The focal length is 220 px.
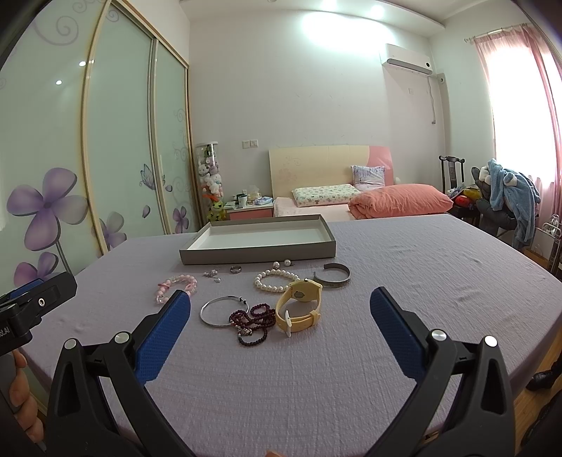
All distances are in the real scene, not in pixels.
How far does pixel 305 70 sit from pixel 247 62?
0.67 meters

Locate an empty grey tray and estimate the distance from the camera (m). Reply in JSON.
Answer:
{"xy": [260, 239], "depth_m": 0.527}

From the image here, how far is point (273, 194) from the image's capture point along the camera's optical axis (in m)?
2.34

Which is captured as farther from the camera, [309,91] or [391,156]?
[391,156]

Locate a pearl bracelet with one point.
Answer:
(274,281)

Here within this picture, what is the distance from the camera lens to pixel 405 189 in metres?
1.30

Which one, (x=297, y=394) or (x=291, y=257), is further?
(x=291, y=257)

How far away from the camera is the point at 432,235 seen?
0.45m

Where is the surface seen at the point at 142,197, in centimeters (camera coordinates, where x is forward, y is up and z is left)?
(127.3, 21.8, 96.3)

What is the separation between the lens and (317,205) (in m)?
1.95

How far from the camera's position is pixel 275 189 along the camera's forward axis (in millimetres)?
2326

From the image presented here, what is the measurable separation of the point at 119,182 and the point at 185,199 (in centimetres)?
101.1

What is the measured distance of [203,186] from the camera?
7.097ft

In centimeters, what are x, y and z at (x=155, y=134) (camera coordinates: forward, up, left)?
(135.5, 72.0, 96.5)

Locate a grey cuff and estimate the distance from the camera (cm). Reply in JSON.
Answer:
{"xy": [332, 276], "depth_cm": 34.7}

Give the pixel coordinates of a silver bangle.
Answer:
(222, 310)

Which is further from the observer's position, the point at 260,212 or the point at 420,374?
the point at 260,212

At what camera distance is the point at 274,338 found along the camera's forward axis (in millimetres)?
231

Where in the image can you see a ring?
[236, 269]

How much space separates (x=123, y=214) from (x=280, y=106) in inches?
74.87

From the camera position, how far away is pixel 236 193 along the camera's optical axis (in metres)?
2.39

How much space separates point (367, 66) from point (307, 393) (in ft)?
9.86

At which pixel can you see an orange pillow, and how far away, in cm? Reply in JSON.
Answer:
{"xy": [400, 204], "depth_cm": 121.8}
